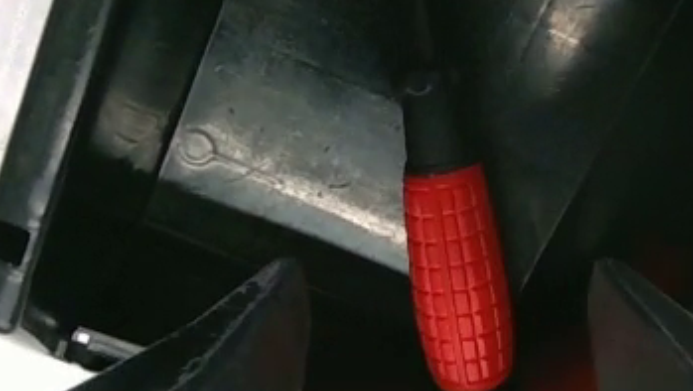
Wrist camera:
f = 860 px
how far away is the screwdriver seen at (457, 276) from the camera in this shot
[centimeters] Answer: 19.2cm
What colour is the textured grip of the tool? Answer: The textured grip is red.
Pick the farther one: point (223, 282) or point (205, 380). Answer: point (223, 282)
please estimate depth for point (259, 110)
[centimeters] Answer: 21.2cm
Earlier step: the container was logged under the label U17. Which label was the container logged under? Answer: The container was logged under the label U17.
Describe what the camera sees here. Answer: The camera looks down into a dark container with a shiny, scuffed surface. A tool with a red, grid-textured handle and a black collar lies inside it. Two dark gripper fingers reach in from the bottom of the view.
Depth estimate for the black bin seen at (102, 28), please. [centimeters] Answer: 14.4cm
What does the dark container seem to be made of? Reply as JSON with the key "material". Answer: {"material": "plastic"}
